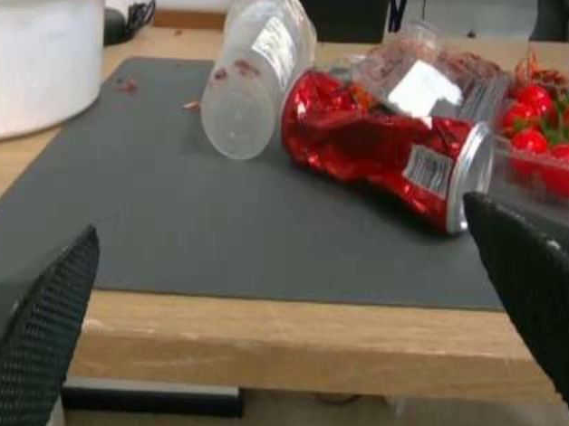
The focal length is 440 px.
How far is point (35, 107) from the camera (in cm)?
36.4
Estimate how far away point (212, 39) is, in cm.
69.2
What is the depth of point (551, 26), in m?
1.795
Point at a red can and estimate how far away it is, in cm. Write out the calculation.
Position in the image: (340, 134)
Edge pixels: (282, 120), (489, 185)
Size in the image = √((489 - 282)² + (185 - 120)²) = 217 px
Actual size ≈ 13.9 cm
Distance = focal length × actual size / size in the image = 440 × 13.9 / 217 = 28.2 cm
